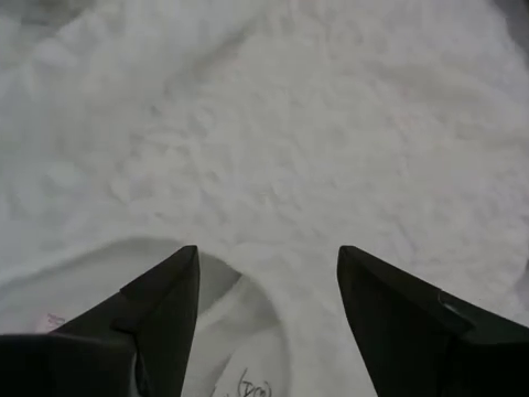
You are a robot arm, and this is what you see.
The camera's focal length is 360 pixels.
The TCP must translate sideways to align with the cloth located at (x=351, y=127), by 8.0 cm to the right.
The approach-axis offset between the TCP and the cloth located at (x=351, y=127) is 18.7 cm.
